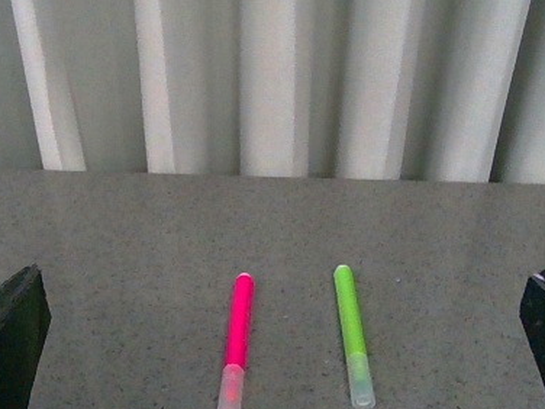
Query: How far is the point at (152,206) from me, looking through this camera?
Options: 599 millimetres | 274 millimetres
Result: 599 millimetres
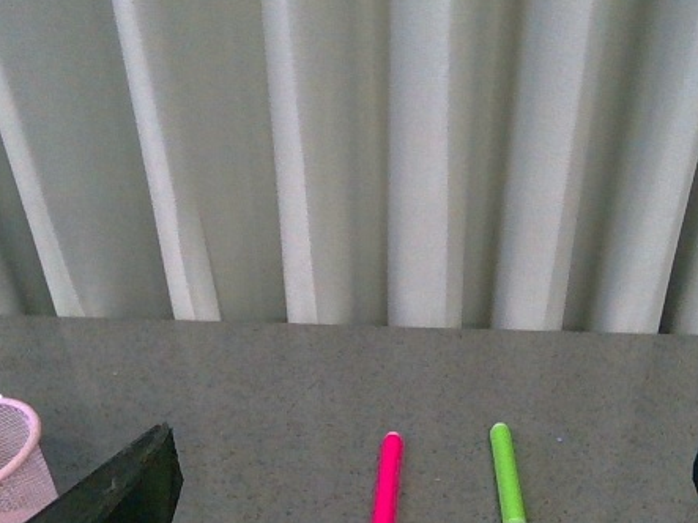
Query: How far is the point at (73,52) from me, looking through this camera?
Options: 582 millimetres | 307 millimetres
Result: 582 millimetres
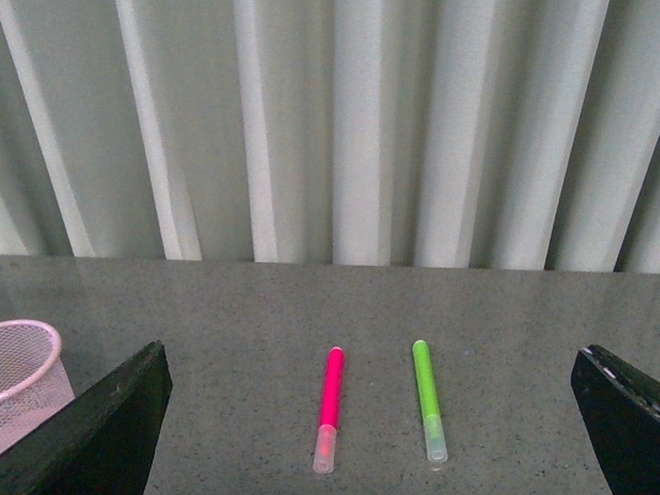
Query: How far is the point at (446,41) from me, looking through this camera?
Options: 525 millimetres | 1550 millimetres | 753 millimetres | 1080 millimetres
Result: 525 millimetres
